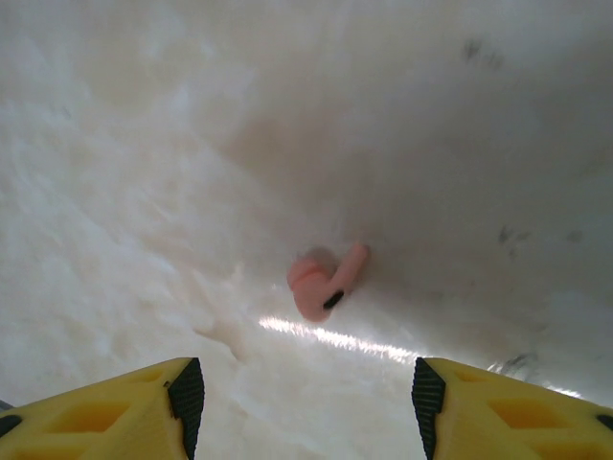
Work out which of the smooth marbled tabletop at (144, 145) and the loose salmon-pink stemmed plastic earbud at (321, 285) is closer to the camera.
The loose salmon-pink stemmed plastic earbud

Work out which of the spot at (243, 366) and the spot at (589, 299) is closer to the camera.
The spot at (589, 299)

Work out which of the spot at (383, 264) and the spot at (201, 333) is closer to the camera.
The spot at (383, 264)

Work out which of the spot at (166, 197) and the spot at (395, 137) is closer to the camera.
The spot at (395, 137)

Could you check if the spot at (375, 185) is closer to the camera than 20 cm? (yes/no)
Yes

